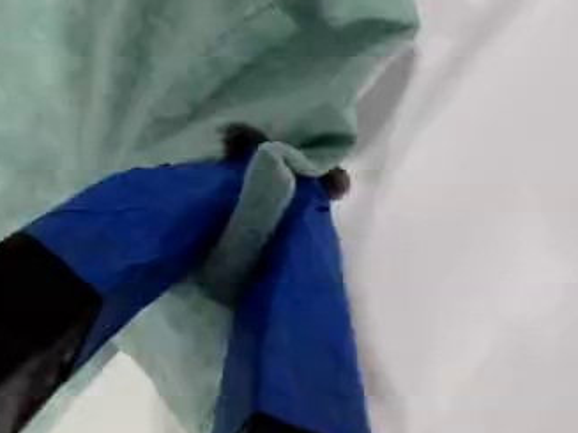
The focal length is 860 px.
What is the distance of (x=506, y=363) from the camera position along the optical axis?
27.3 centimetres

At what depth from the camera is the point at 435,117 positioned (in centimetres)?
23.8

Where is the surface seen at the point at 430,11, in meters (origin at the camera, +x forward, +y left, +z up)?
(0.222, -0.036, 0.052)

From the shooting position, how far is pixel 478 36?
224 mm

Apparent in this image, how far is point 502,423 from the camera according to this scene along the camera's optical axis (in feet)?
0.933

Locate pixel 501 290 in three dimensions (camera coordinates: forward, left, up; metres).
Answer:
(0.261, -0.063, -0.022)

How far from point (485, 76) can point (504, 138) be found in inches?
0.74

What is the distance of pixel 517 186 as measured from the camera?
24.3cm

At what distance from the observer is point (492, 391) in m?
0.279

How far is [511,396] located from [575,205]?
2.80 inches

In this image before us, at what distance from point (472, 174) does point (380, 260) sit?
0.136 feet

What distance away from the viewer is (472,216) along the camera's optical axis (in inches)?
9.90

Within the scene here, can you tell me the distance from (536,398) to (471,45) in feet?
0.388

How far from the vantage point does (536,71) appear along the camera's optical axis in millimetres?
226

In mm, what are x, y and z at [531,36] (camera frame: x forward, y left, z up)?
(222, -61, 46)

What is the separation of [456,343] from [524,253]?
39 mm

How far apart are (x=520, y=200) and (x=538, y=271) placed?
0.024 m

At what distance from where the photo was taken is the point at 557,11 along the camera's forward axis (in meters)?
0.218
